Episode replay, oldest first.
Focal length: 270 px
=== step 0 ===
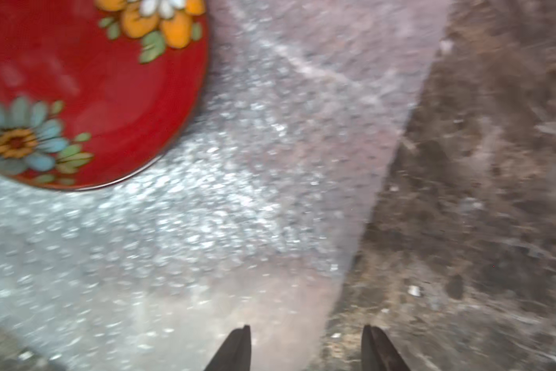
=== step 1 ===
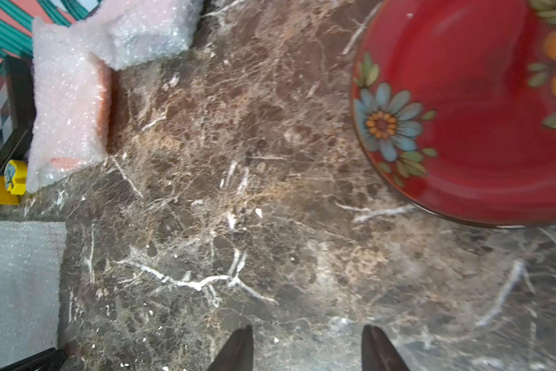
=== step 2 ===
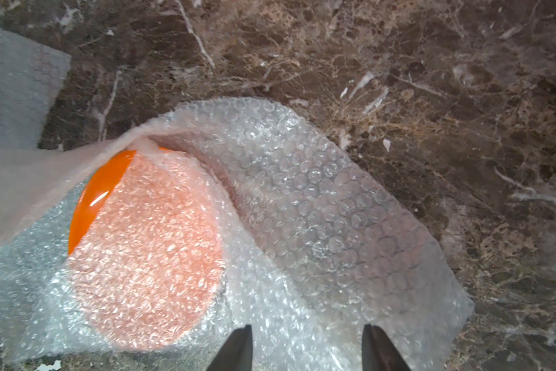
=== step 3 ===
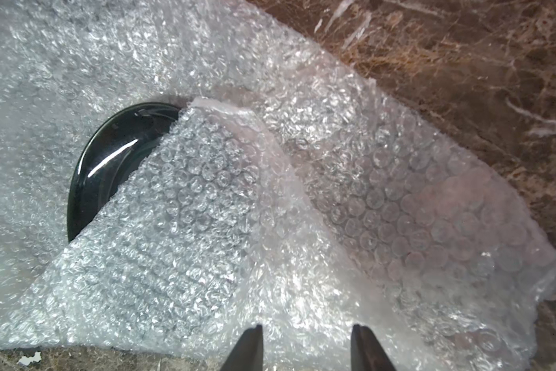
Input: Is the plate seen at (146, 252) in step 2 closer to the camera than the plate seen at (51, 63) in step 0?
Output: no
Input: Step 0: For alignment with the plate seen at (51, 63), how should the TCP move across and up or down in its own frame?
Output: left by 5.9 inches and up by 3.2 inches
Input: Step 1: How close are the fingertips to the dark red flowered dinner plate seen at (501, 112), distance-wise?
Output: about 6.2 inches
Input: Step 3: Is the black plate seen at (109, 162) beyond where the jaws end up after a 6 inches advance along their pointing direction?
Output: no
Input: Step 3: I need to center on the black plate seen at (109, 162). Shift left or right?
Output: left
